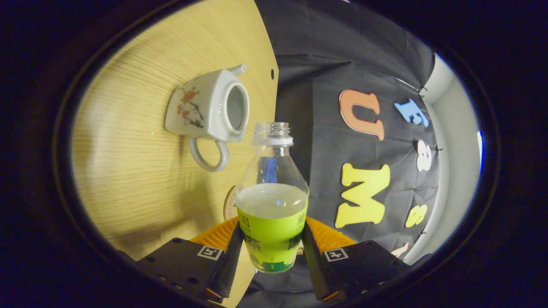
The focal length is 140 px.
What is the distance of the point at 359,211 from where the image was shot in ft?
1.81

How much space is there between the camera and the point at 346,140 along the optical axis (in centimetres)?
62.2

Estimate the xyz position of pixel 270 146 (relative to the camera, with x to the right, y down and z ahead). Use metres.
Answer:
(-0.001, -0.017, 0.102)

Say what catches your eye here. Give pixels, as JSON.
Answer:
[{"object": "wooden table", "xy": [129, 171]}, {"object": "white teapot", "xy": [201, 113]}, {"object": "round coaster", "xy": [230, 204]}, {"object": "clear water bottle", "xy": [272, 201]}]

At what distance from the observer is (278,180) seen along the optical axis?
101 millimetres

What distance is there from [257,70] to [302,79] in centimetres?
41.6

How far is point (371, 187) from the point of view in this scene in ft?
1.87

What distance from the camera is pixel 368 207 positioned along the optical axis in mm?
548

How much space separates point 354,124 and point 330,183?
370 mm

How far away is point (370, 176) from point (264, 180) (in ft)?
2.29

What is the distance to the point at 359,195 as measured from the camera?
0.57 meters

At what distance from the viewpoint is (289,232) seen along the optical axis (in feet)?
0.32

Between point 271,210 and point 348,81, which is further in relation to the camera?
point 348,81

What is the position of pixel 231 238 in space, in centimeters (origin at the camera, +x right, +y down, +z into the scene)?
(-3.1, 6.2, 9.2)

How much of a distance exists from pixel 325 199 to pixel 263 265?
545 millimetres

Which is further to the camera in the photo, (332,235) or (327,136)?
(327,136)

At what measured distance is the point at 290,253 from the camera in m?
0.11
